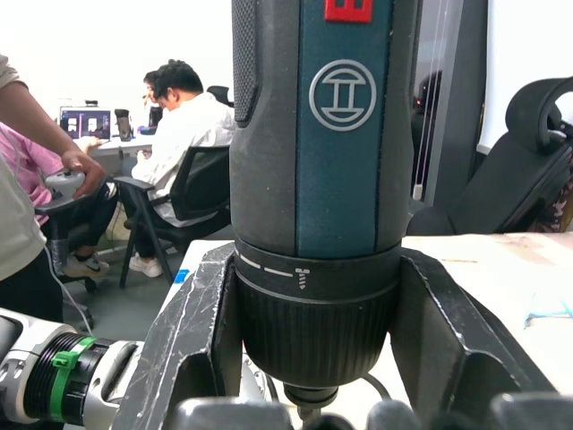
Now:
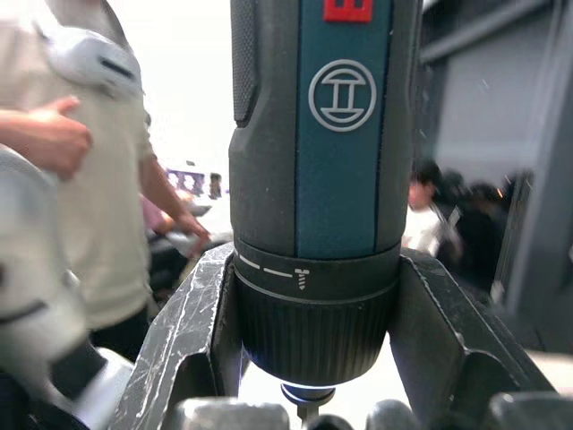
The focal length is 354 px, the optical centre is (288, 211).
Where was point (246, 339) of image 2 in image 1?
on the gripper
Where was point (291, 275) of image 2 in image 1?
moved
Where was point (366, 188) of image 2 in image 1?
on the gripper
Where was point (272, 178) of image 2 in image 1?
moved
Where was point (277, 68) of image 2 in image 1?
moved
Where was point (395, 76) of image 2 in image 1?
on the gripper
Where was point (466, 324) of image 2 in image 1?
on the gripper
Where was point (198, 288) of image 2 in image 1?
on the gripper
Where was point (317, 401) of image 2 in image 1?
on the gripper
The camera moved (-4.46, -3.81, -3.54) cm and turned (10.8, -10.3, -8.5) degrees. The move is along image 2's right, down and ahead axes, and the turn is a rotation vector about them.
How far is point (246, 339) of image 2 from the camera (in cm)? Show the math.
In image 1: it moves with the camera, so can't triangulate
Depth ≈ 8.4 cm
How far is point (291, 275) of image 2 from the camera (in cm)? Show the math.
In image 1: it moved, so can't triangulate
Depth ≈ 6.9 cm
